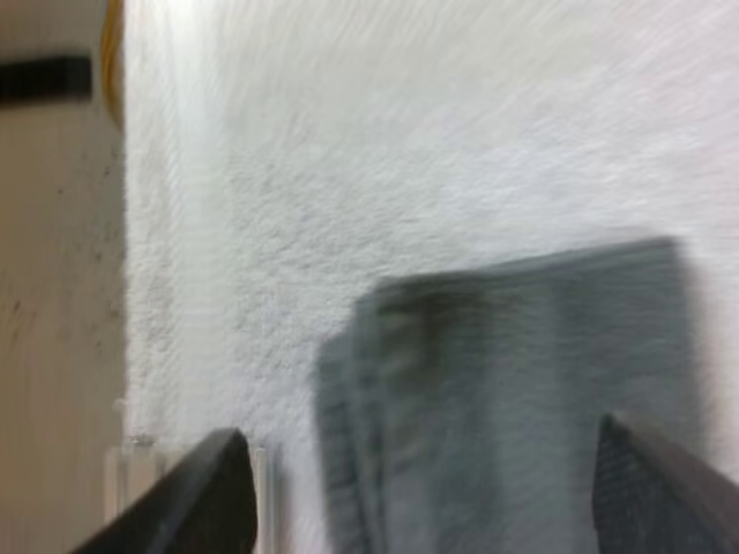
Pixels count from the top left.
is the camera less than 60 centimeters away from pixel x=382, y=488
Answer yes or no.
yes
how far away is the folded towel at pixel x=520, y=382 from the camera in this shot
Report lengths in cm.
That's 25.9 centimeters.
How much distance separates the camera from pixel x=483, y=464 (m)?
It's roughly 0.260 meters from the lens.
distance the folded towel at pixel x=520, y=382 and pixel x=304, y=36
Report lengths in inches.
About 6.3 inches, straight-line.
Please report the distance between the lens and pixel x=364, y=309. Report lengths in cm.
Close to 27.4 centimeters.
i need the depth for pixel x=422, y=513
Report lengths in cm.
26.7 centimeters, roughly.
